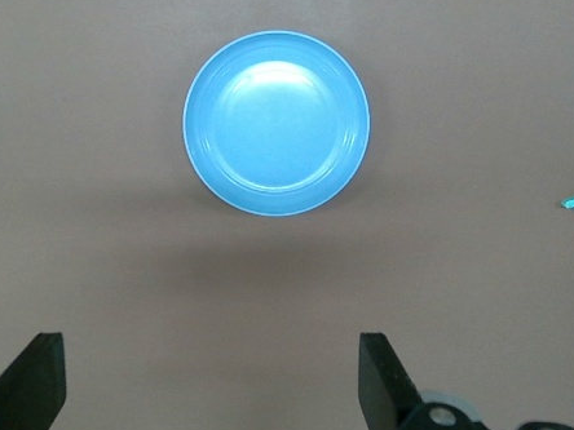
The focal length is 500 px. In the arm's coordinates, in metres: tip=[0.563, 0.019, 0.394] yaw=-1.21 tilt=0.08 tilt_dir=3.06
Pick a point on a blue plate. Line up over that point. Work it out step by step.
Blue plate: at (276, 112)
Spot straight below the gripper: (248, 151)
Offset right in the image ≈ 0.031 m
Offset up in the image ≈ 0.042 m
Image right, in the arm's axes = (cos(yaw), sin(yaw)) = (cos(-1.21), sin(-1.21)) = (0.353, -0.936)
Image up, in the arm's axes = (-sin(yaw), cos(yaw)) = (0.936, 0.353)
Move = offset right × image right + offset up × image up = 0.031 × (0.353, -0.936) + 0.042 × (0.936, 0.353) = (0.050, -0.014) m
Target = tip + move = (0.563, 0.019) + (0.050, -0.014) = (0.613, 0.005) m
Length of the move = √(0.050² + (-0.014)²) = 0.052 m
Lined up before moving (within 0.02 m)? 0.052 ≥ 0.02, so no
